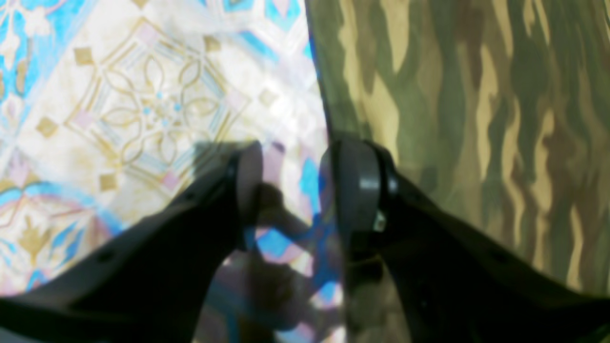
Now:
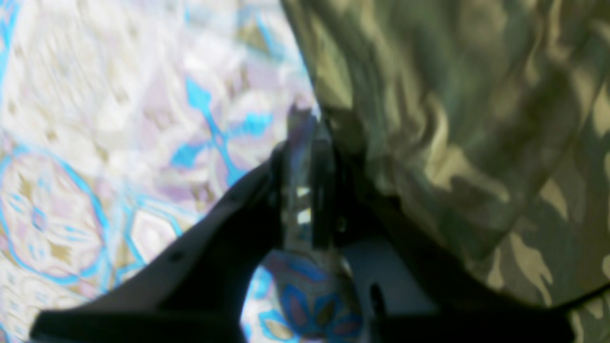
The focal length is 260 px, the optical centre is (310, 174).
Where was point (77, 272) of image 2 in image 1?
out of view
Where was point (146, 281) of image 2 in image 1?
on the gripper
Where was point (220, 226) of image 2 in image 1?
on the gripper
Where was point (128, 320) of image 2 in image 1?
on the gripper
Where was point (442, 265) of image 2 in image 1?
on the gripper
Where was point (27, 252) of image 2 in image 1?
out of view
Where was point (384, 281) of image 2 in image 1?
on the gripper
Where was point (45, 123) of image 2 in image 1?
out of view
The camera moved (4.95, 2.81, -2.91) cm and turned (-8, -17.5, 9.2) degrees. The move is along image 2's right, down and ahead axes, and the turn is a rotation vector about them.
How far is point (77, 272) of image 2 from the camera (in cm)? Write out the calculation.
Same point in image 1: out of view, so can't triangulate
Depth ~ 15.9 cm
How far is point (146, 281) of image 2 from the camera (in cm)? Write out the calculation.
Same point in image 1: it moves with the camera, so can't triangulate
Depth ~ 5.5 cm
